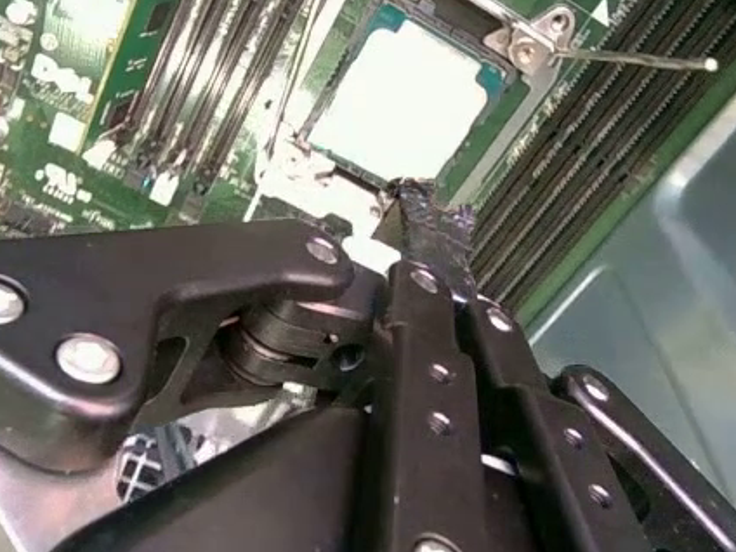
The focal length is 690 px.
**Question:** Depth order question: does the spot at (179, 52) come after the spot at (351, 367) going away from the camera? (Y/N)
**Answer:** Y

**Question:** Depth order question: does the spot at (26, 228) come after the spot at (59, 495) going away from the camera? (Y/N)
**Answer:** Y

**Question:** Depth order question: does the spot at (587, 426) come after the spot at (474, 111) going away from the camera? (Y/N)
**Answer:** N

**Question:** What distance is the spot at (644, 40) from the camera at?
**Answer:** About 21.5 centimeters from the camera.

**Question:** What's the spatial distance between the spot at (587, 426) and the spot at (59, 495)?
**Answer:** It comes to 7.0 centimeters.

